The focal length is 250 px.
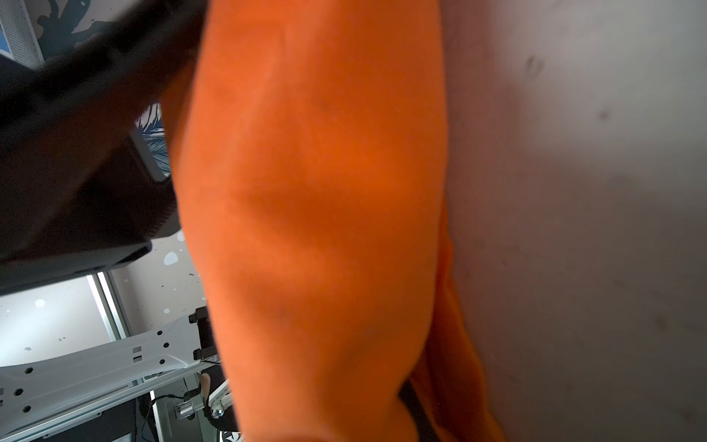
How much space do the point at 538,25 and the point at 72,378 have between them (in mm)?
462

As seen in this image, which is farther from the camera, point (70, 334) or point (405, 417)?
point (70, 334)

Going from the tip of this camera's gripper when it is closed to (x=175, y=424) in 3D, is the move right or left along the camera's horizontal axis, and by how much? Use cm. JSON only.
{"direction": "left", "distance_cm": 56.6}

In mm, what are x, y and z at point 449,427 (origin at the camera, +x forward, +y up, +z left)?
(79, -63, -31)

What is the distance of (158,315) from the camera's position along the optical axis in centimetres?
66.6

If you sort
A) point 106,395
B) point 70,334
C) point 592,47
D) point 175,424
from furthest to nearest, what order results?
point 175,424, point 70,334, point 106,395, point 592,47

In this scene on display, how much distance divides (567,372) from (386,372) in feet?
0.132

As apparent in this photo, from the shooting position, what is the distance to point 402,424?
2.40 inches

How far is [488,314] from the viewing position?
70 millimetres

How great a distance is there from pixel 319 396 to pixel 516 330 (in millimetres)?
51

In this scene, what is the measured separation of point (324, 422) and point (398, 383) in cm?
2.1

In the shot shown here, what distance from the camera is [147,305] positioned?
65.1 cm

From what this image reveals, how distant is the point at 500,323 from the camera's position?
0.067 meters

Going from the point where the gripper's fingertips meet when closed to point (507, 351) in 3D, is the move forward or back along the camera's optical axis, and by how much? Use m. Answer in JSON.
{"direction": "back", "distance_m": 0.028}

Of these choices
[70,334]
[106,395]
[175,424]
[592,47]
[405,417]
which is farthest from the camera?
[175,424]

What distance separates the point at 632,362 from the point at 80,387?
18.07 inches

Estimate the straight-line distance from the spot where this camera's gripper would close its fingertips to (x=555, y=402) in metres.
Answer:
0.061

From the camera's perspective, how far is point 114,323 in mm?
620

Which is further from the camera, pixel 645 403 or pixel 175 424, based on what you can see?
pixel 175 424

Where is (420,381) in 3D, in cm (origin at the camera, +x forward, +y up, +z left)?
(7.8, -4.8, -2.1)

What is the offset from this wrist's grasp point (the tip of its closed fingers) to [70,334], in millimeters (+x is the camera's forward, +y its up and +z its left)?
(507, -212, 688)

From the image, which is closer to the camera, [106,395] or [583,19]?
[583,19]

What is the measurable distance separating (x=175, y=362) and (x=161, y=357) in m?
0.019

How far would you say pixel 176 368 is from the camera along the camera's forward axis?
1.092 feet

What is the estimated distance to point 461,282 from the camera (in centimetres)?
7.6

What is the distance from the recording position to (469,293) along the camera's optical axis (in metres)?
0.074

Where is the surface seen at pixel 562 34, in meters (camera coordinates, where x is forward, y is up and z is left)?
(0.041, 0.028, -0.034)
